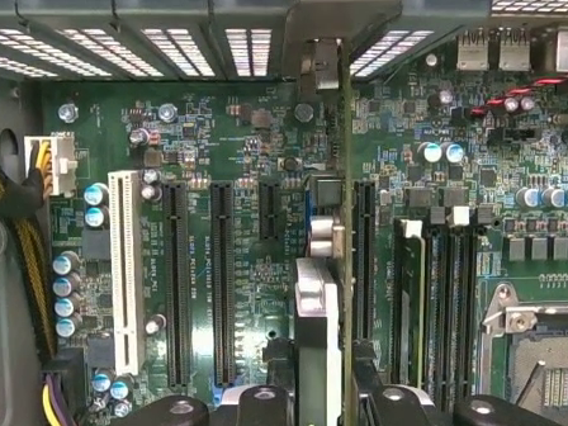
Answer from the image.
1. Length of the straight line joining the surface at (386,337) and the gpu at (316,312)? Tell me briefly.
Approximately 10.4 cm.
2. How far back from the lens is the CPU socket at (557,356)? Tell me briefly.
That's 23.4 cm.
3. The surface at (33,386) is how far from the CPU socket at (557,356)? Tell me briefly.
23.7 cm or so.
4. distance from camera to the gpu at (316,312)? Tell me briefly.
Roughly 13.7 cm.
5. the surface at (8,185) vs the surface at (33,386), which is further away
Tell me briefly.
The surface at (33,386), it's more distant.
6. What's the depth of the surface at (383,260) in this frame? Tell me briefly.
About 22.5 cm from the camera.
